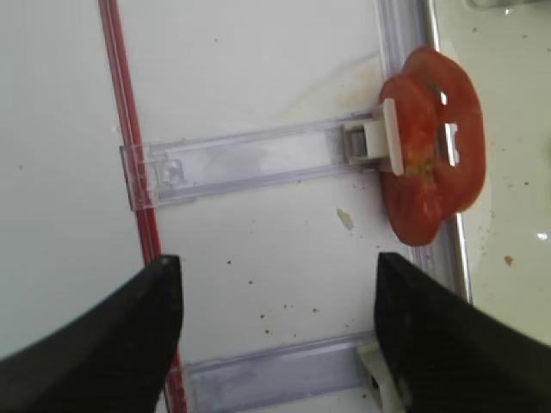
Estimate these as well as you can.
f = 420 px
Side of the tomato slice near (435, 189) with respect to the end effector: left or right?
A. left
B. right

B

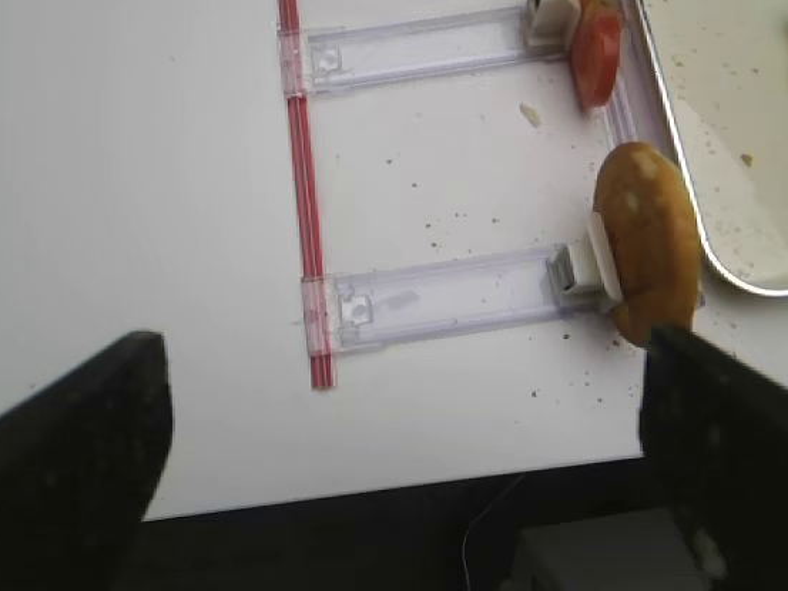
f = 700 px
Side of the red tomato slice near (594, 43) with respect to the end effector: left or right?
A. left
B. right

B

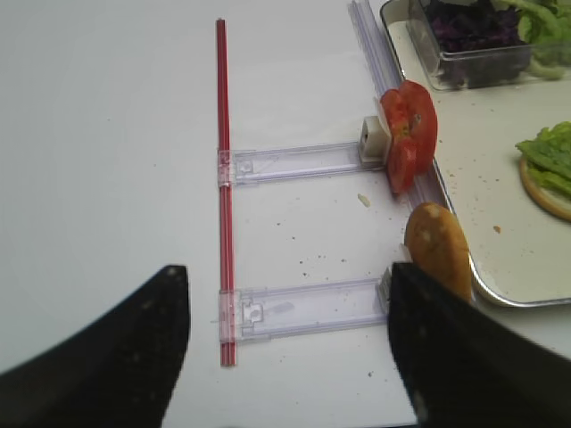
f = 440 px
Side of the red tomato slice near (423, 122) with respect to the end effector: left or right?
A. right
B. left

A

